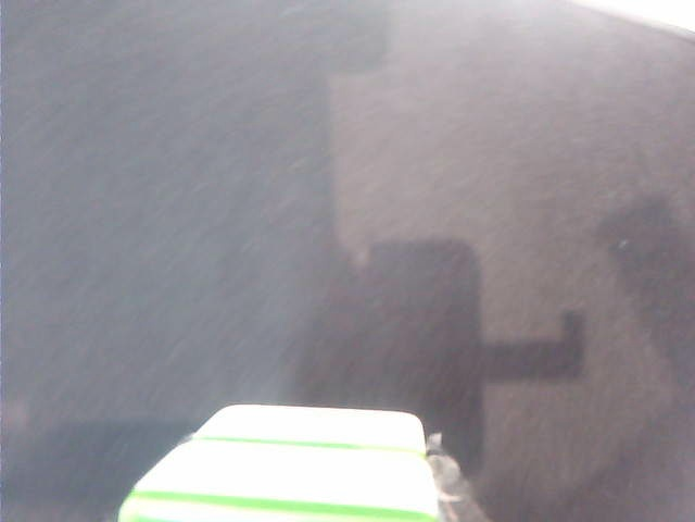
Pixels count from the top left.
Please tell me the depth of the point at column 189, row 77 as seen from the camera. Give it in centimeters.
About 13.0 cm.

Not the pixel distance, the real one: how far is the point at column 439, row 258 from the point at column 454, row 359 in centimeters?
About 2.9 cm.

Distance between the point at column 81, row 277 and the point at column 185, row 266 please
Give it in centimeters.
About 2.7 cm.

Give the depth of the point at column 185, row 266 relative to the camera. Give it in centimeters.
About 13.2 cm.

